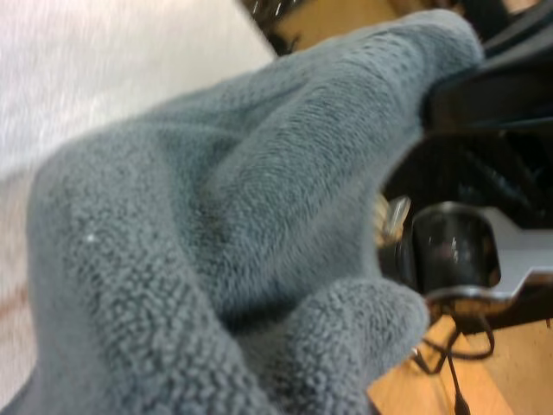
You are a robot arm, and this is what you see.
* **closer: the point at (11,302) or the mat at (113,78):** point at (11,302)
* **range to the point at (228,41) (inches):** 21
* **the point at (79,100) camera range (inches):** 15
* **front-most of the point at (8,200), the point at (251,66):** point at (8,200)
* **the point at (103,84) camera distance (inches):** 16
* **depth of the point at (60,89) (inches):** 15
